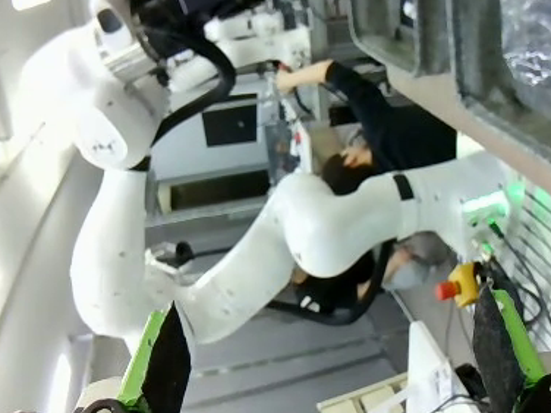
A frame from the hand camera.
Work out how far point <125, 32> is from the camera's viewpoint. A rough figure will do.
Approximately 20 in
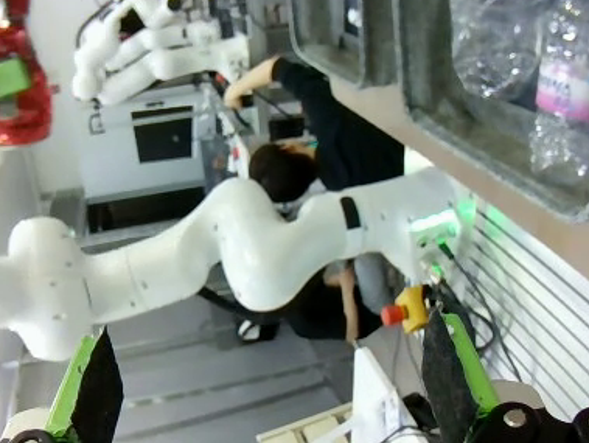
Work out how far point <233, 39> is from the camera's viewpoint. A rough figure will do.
Approximately 86 in
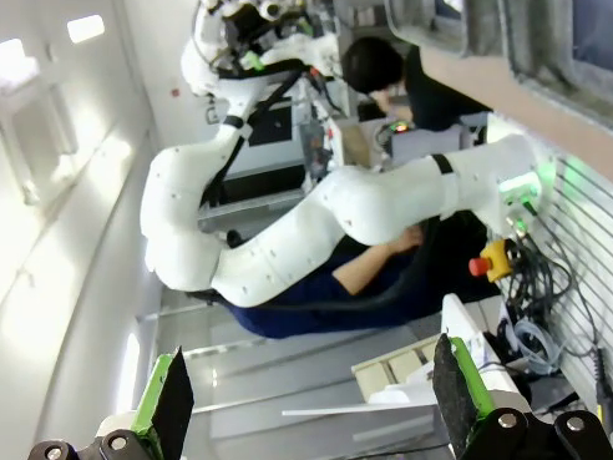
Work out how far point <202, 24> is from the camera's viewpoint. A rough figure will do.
Approximately 29 in
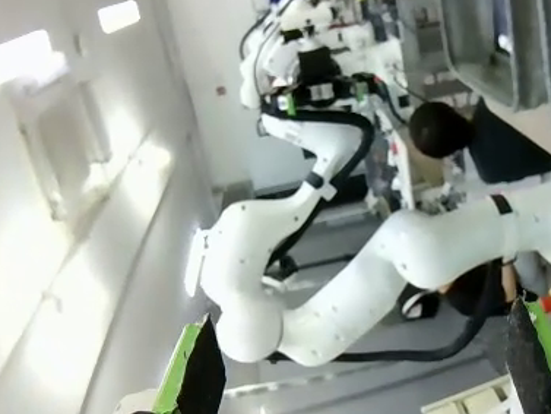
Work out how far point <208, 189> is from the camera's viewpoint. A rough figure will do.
Approximately 237 in
